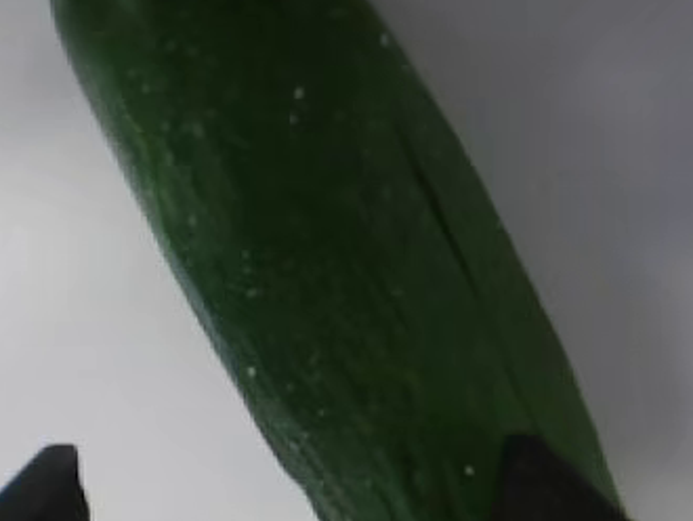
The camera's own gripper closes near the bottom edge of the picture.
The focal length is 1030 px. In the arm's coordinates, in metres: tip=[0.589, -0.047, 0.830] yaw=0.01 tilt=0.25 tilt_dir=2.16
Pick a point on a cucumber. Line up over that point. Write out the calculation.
Cucumber: at (311, 311)
Going straight down, the gripper lands at: (323, 378)
Gap right in the image ≈ 0.003 m
Gap up in the image ≈ 0.025 m
Image right, in the arm's axes = (cos(yaw), sin(yaw)) = (cos(0.01), sin(0.01)) = (1.000, 0.010)
Image up, in the arm's axes = (-sin(yaw), cos(yaw)) = (-0.010, 1.000)
Move = gap right × image right + gap up × image up = 0.003 × (1.000, 0.010) + 0.025 × (-0.010, 1.000) = (0.003, 0.025) m
New position = tip + move = (0.589, -0.047) + (0.003, 0.025) = (0.592, -0.022) m
Length of the move = √(0.003² + 0.025²) = 0.025 m
Lined up to begin with (within 0.02 m)? 0.025 ≥ 0.02, so no
